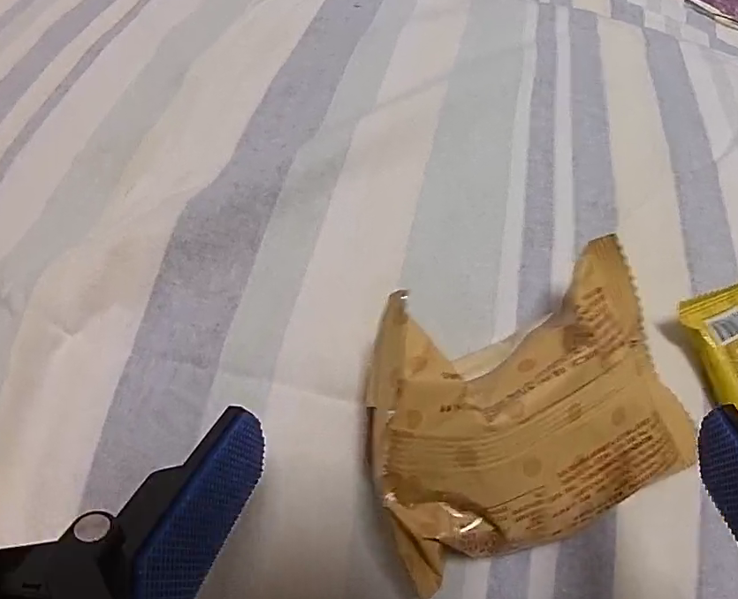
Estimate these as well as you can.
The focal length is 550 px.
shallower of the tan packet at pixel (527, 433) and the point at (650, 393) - The tan packet at pixel (527, 433)
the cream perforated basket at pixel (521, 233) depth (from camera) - Can't see any cream perforated basket
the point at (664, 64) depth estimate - 26.3 cm
